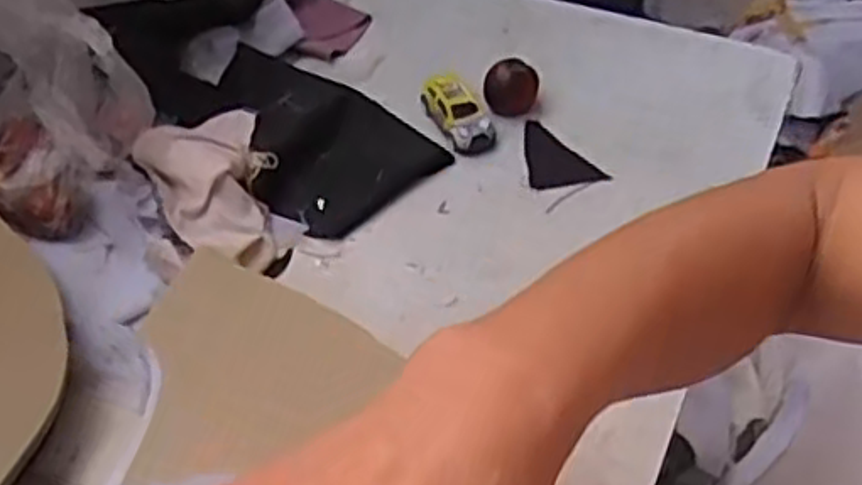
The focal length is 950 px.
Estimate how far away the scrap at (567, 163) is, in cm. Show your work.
Edges: (527, 120), (607, 181)
Physical size ≈ 6.4 cm
Apparent size = √((607 − 527)² + (181 − 120)²) = 101 px
Distance = focal length × physical size ÷ apparent size = 950 × 6.4 ÷ 101 = 60.2 cm
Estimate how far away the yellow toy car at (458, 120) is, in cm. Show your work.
Edges: (431, 77), (488, 151)
Physical size ≈ 6.0 cm
Apparent size = √((488 − 431)² + (151 − 77)²) = 93 px
Distance = focal length × physical size ÷ apparent size = 950 × 6.0 ÷ 93 = 61.3 cm
